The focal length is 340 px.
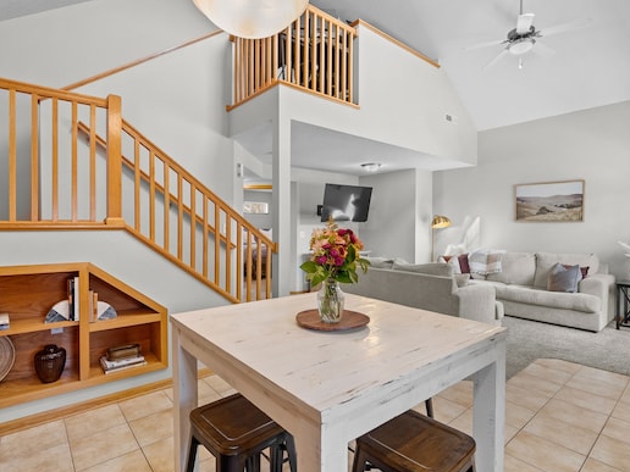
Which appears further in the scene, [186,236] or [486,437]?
[186,236]

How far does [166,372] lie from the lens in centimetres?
255

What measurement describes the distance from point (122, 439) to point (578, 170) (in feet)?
20.3

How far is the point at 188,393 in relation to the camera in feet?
4.75

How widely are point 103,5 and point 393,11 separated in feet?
11.7

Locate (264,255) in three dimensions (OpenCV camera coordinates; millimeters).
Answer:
(-927, 345, 6034)

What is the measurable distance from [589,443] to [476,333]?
144 cm

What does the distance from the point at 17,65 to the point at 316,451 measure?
4.26 metres

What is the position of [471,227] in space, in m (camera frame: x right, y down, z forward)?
(2.72, -0.16, 6.19)

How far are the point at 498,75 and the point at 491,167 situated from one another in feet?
5.04

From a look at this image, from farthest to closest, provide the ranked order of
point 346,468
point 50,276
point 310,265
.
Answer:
point 50,276, point 310,265, point 346,468

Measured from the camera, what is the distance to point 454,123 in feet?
18.2

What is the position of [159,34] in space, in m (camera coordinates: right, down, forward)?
(-1.85, -2.39, 3.87)

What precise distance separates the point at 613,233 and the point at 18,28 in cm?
734

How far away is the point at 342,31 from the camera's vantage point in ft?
12.4

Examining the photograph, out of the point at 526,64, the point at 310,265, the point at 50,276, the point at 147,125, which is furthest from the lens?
the point at 526,64

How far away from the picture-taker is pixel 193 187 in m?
2.69

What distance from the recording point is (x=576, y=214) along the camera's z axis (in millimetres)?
5147

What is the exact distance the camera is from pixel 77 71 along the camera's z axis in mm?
3371

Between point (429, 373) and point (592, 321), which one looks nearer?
point (429, 373)

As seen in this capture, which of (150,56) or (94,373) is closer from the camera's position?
(94,373)

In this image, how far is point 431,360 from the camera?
105 cm

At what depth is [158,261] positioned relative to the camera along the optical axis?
2.48 metres
